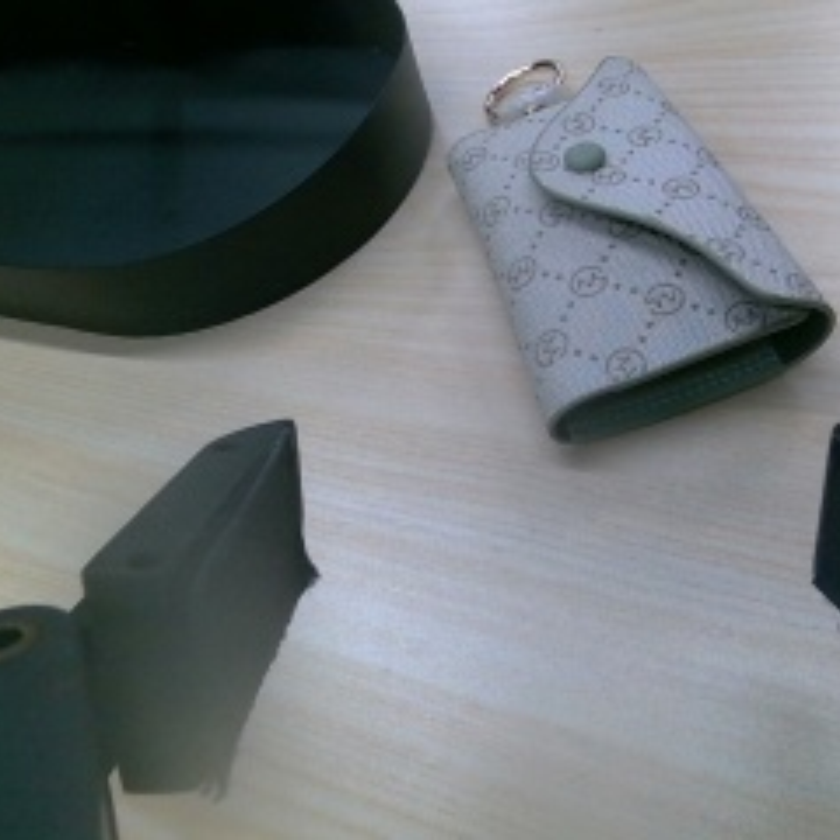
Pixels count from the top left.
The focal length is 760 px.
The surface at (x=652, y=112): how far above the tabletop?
around 2.4 cm
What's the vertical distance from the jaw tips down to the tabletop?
around 5.4 cm
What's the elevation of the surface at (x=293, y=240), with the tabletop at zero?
around 1.7 cm
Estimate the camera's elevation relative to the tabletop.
around 15.0 cm
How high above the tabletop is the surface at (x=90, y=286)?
around 2.2 cm
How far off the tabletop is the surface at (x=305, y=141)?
around 0.0 cm
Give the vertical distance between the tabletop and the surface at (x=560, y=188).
around 2.9 cm
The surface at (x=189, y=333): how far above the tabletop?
around 0.0 cm
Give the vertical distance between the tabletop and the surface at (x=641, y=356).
around 1.9 cm
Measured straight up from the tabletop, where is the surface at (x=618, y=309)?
around 2.1 cm
